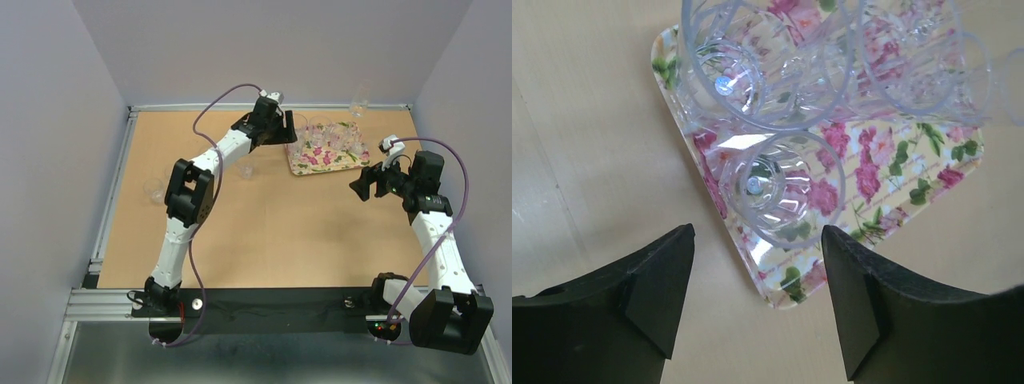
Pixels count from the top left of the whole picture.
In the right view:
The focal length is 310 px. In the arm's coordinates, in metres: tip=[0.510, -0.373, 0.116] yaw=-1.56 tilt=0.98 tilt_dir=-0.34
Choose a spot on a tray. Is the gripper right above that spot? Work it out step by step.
Tray: pixel (912, 193)
Spot straight below the gripper: (709, 220)
Gap right in the picture ~ 0.207 m
Gap up in the picture ~ 0.019 m
Picture right, in the arm's axes = (cos(yaw), sin(yaw)) = (cos(-1.56), sin(-1.56)) = (0.011, -1.000)
Picture up, in the arm's axes = (-sin(yaw), cos(yaw)) = (1.000, 0.011)
Move = gap right * picture right + gap up * picture up = 0.207 * (0.011, -1.000) + 0.019 * (1.000, 0.011) = (0.021, -0.207) m
Target = tip + move = (0.510, -0.373) + (0.021, -0.207) = (0.531, -0.580) m
Distance to move = sqrt(0.021**2 + (-0.207)**2) = 0.208 m
Lined up (within 0.02 m)? 0.208 >= 0.02, so no
